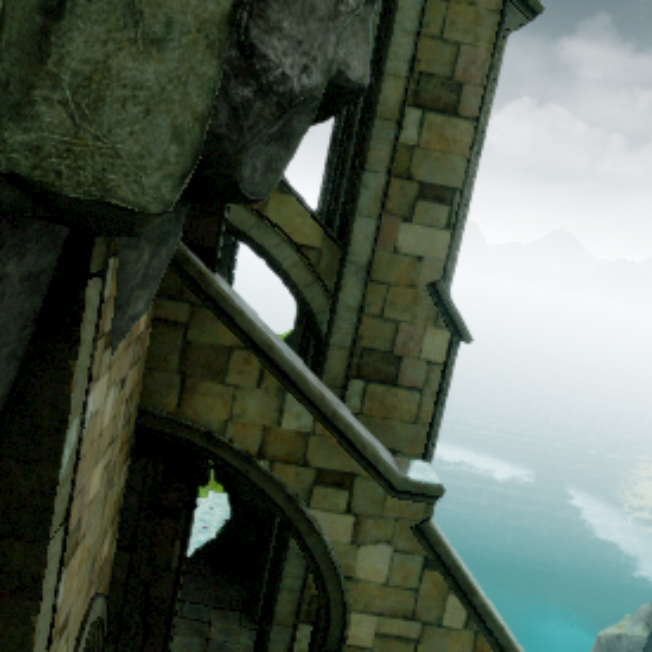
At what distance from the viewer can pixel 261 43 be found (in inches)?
256

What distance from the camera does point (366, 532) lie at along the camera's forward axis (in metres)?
11.2

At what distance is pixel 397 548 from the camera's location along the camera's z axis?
37.1ft

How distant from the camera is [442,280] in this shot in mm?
14912

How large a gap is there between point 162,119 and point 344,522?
751cm

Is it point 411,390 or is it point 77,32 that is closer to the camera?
point 77,32

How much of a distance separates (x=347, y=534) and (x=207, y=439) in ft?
8.27

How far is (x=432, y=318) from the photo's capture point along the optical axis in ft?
49.6

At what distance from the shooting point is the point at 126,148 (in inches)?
202

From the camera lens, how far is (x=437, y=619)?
455 inches

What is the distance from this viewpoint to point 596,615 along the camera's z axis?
7619cm

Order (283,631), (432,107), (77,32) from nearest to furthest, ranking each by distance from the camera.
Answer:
(77,32) < (432,107) < (283,631)

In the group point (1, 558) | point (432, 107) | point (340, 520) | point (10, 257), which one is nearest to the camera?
point (10, 257)

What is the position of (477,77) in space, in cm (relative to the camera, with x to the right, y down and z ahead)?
(284, -468, 1442)

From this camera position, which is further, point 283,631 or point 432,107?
point 283,631

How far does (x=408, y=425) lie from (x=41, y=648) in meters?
9.39

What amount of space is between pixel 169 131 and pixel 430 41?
1025 cm

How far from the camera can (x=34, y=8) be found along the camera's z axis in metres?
4.52

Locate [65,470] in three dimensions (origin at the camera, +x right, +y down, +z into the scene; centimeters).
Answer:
(-238, 132, 683)

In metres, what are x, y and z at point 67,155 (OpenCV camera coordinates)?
(-1.69, -1.11, 4.90)

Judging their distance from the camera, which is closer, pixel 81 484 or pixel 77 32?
pixel 77 32

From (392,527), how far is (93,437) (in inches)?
208

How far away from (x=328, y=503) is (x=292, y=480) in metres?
0.64
